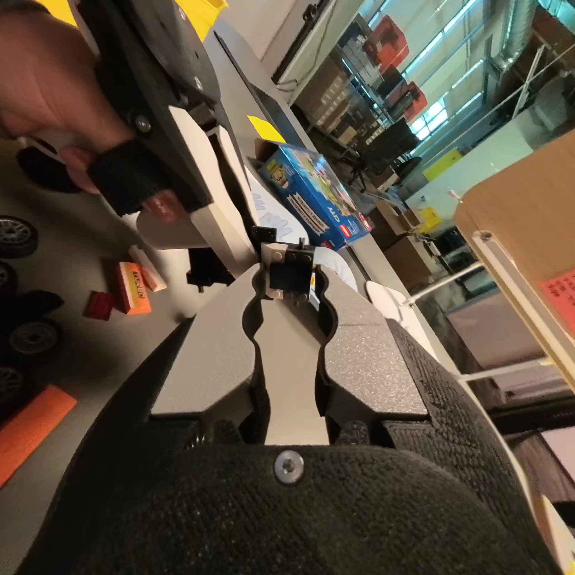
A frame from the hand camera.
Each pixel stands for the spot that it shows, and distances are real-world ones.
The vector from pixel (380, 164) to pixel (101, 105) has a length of 4023mm.
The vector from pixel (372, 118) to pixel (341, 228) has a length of 4673mm.
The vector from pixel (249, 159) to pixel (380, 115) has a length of 4706mm.
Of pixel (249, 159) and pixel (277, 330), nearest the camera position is pixel (277, 330).
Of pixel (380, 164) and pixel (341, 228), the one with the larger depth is pixel (380, 164).
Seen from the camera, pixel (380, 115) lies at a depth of 4017mm.
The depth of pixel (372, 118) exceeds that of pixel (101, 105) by 3911mm.
